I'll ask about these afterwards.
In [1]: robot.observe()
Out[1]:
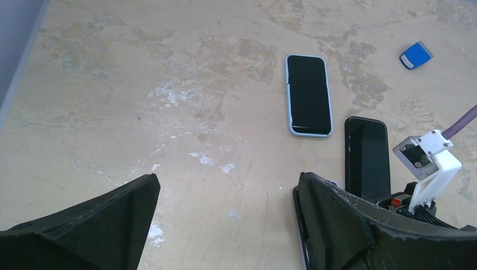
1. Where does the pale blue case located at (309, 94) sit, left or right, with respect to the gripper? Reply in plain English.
Right for the pale blue case located at (309, 94).
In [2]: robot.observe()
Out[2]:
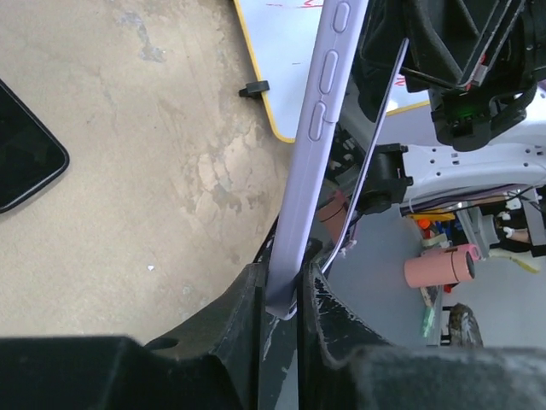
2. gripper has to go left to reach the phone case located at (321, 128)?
No.
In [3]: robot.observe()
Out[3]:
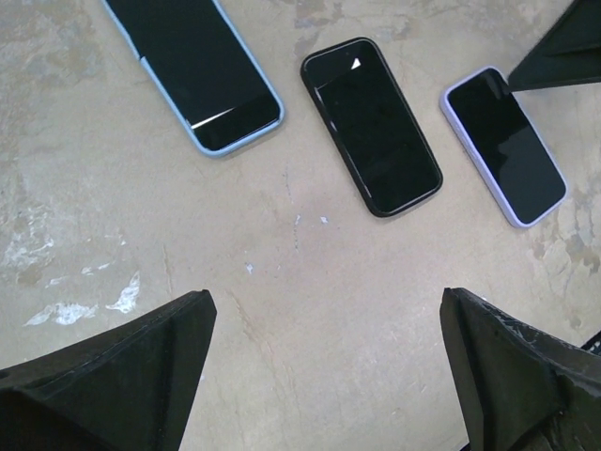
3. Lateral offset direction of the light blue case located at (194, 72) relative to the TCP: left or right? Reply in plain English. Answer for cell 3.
Easy: left.
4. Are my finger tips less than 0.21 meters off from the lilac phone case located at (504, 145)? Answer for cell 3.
No.
